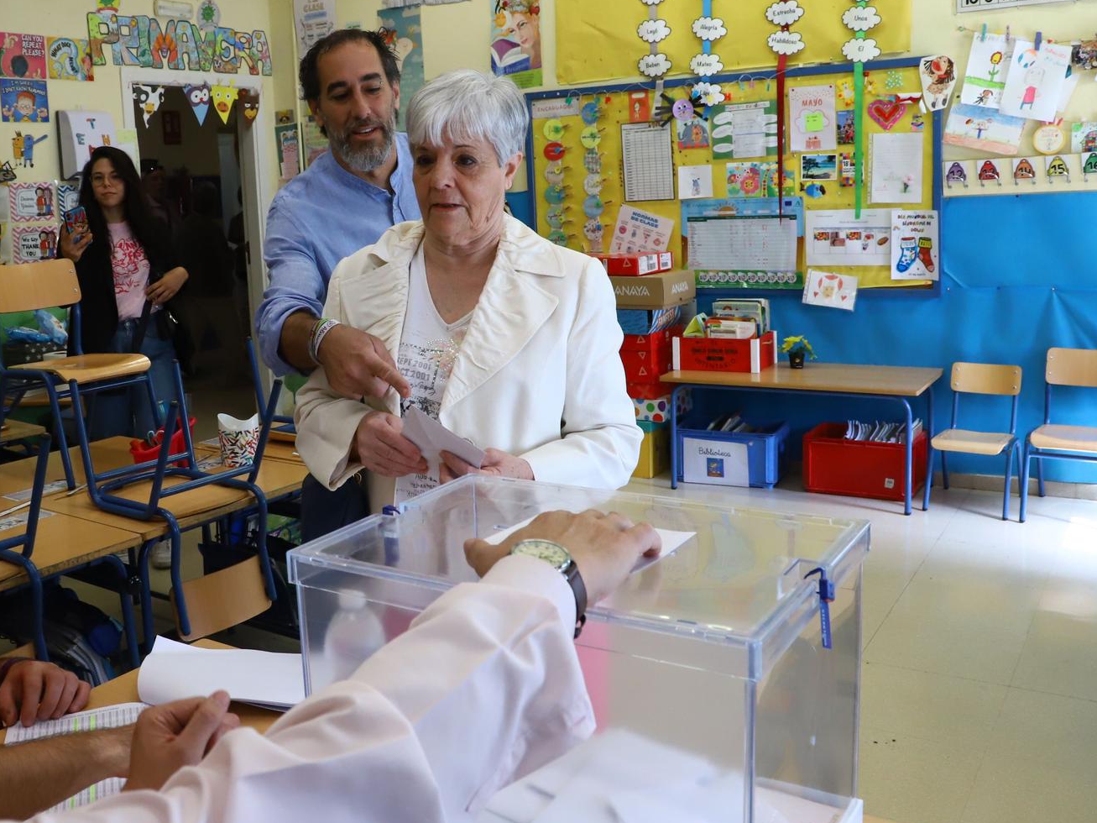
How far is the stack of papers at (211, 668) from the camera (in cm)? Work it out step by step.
Opposite edges: (138, 669), (303, 677)
Real size ≈ 23.3 cm
Size in pixels = √((303 − 138)² + (677 − 669)²) = 165 px
Focal length ≈ 1100 px
Depth = focal length × real size / size in pixels = 1100 × 23.3 / 165 = 155.3 cm
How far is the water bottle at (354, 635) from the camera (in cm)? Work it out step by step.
Opposite edges: (361, 591), (328, 683)
Real size ≈ 10.7 cm
Size in pixels = √((361 − 328)² + (683 − 591)²) = 98 px
Depth = focal length × real size / size in pixels = 1100 × 10.7 / 98 = 120.1 cm
